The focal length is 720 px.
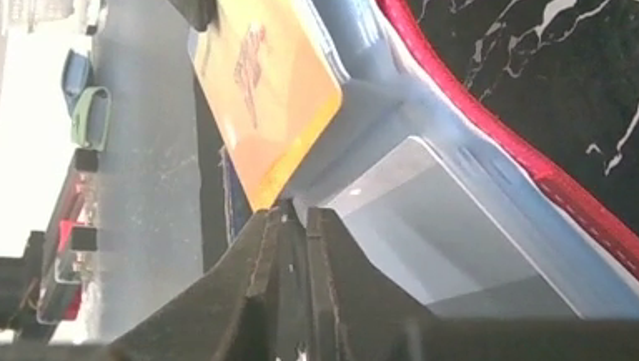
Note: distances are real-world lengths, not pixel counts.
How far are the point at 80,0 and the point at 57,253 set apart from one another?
364 mm

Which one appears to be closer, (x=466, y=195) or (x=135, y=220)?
(x=466, y=195)

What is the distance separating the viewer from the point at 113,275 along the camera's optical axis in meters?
0.746

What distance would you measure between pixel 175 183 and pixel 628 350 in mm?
540

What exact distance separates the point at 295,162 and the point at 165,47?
1.693 ft

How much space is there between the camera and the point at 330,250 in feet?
0.373

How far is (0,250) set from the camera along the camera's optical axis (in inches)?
89.99

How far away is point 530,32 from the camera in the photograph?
0.219 metres

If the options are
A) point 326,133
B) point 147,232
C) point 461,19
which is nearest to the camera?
point 326,133

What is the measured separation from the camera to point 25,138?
246.2cm

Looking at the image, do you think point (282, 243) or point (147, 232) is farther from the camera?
point (147, 232)

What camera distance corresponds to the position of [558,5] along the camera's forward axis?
20.9cm

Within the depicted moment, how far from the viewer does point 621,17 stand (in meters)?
0.188

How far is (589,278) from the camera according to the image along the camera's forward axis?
0.116m

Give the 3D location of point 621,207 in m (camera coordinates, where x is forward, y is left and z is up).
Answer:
(0.184, -0.076, -0.007)

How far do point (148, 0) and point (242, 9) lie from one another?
61.3 centimetres

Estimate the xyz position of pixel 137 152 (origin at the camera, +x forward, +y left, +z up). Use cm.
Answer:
(69.6, 17.7, 2.8)
